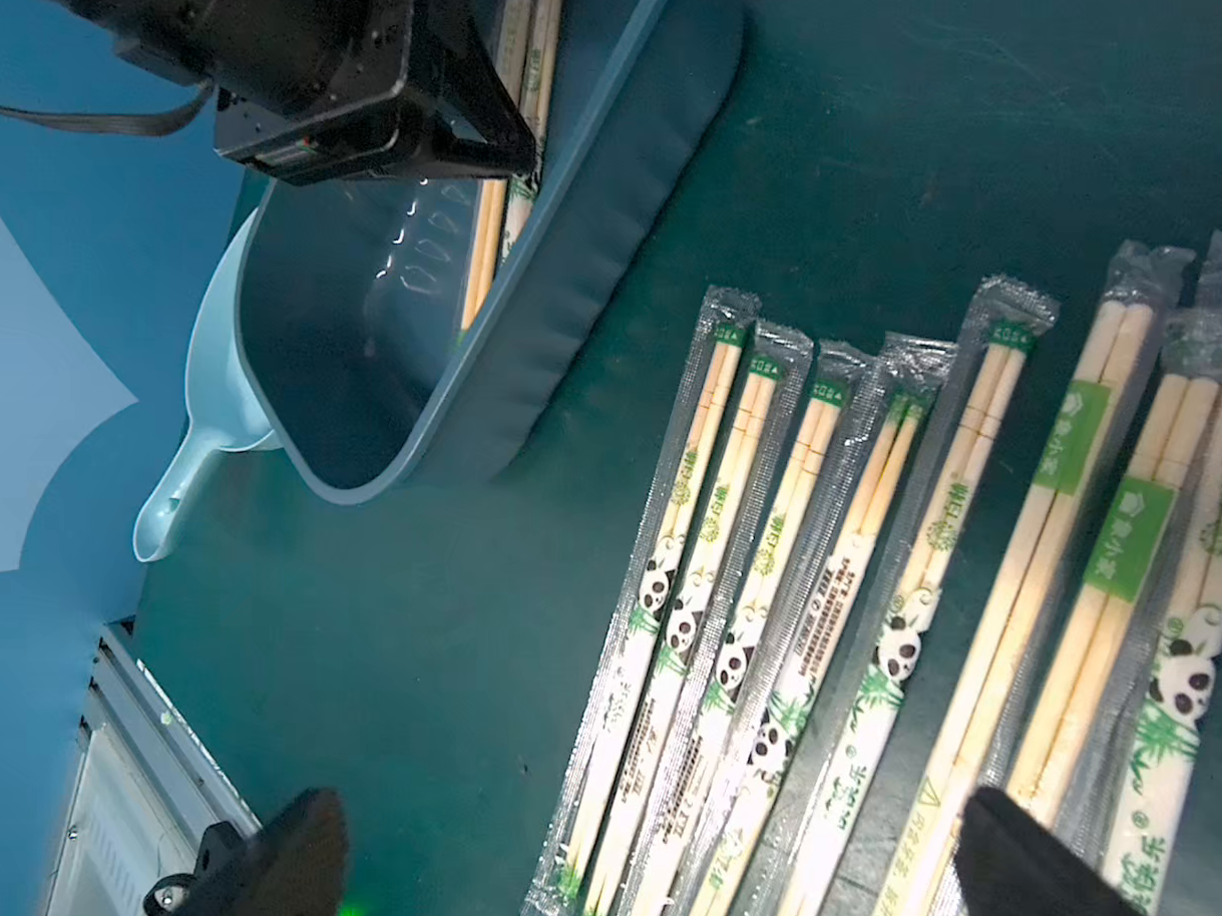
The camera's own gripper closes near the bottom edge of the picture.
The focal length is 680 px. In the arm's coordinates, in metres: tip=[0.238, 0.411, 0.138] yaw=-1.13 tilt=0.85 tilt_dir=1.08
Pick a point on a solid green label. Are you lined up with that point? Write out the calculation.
Solid green label: pixel (1088, 400)
Where the gripper would land if it went straight down: (879, 726)
Offset right in the picture ≈ 0.059 m
Offset up in the picture ≈ 0.081 m
Picture right, in the arm's axes = (cos(yaw), sin(yaw)) = (cos(-1.13), sin(-1.13)) = (0.427, -0.904)
Picture up, in the arm's axes = (-sin(yaw), cos(yaw)) = (0.904, 0.427)
Move = offset right * picture right + offset up * picture up = 0.059 * (0.427, -0.904) + 0.081 * (0.904, 0.427) = (0.098, -0.019) m
Goal = tip + move = (0.238, 0.411) + (0.098, -0.019) = (0.336, 0.392) m
Distance to move = sqrt(0.098^2 + (-0.019)^2) = 0.100 m
Lined up (within 0.02 m)? 0.100 >= 0.02, so no
